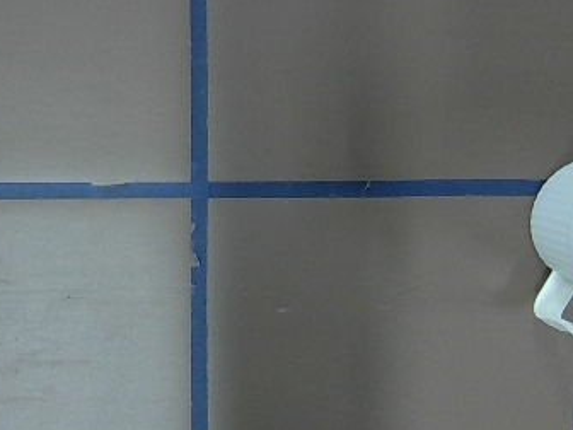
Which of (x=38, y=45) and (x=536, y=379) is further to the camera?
(x=536, y=379)

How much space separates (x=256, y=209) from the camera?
47.0 centimetres

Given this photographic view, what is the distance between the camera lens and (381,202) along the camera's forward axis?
0.478 m

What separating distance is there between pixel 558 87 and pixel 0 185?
334 mm

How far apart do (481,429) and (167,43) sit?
0.305m

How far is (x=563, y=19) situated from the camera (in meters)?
0.477

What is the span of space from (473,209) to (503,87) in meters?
0.073

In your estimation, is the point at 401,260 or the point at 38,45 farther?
the point at 401,260

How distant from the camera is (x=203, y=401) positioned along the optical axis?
1.576ft

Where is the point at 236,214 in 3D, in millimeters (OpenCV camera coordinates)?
(-30, -1, 469)

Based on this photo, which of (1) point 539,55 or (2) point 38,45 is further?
(1) point 539,55

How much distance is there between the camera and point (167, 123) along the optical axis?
458 millimetres

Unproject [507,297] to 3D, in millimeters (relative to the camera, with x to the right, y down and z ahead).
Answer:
(135, 51, 494)

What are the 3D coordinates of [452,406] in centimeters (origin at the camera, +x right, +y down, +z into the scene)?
(10.3, 12.0, 49.8)

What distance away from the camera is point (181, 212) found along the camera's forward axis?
1.526 ft

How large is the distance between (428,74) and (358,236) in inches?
4.08

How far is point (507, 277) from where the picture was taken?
493mm

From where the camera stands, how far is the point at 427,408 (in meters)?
0.497

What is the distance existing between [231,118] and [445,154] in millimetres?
130

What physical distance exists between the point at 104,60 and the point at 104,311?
148 mm

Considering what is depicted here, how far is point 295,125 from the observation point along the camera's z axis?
46.7cm
